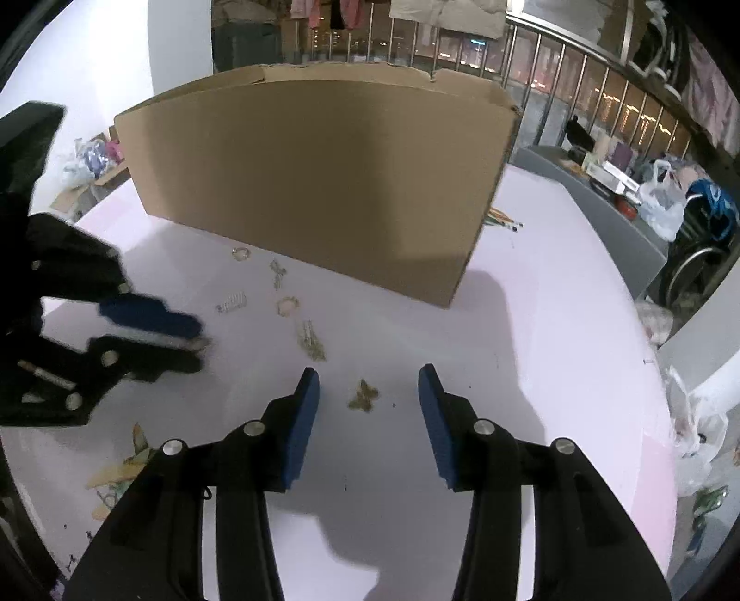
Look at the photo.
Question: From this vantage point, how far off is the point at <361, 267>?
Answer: 16.6 centimeters

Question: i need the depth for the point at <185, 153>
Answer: 14.1 centimeters

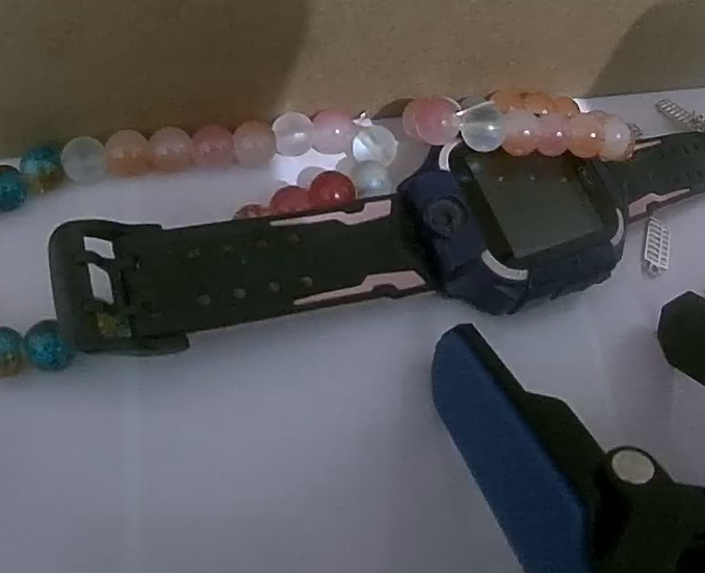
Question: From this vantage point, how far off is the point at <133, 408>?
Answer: 9.9 centimeters

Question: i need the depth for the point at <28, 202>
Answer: 10.9 centimeters

